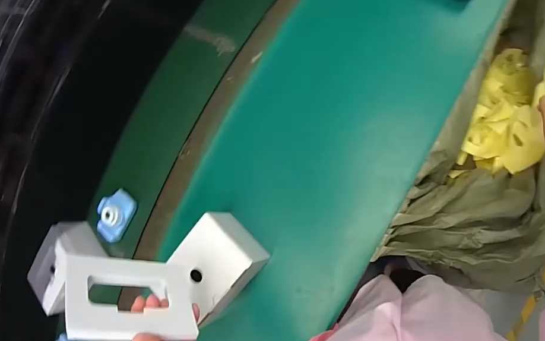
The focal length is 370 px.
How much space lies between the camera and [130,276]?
361 millimetres

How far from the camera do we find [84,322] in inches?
11.22

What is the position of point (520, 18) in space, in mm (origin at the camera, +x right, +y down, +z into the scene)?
(587, -416, 707)

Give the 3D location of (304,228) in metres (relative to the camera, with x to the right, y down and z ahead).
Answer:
(0.046, 0.082, 0.516)

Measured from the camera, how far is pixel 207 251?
0.46 metres

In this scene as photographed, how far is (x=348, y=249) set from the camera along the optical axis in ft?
1.61

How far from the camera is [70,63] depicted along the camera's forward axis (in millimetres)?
728

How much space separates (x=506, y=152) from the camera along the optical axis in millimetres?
675

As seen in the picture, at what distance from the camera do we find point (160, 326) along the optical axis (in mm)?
322

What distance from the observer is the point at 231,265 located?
451 millimetres

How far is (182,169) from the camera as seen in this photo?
596 mm
